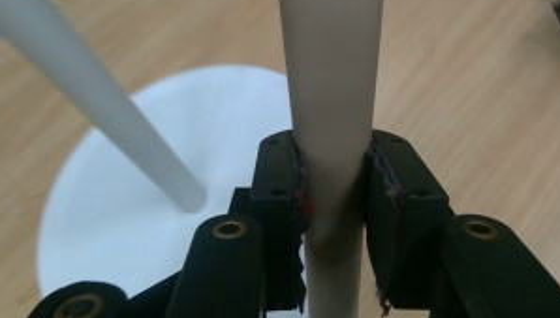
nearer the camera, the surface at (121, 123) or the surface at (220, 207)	The surface at (121, 123).
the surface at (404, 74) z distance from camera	11 inches.
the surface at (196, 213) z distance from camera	10 inches.
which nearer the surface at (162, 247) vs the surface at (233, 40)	The surface at (162, 247).
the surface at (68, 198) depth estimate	11 inches.
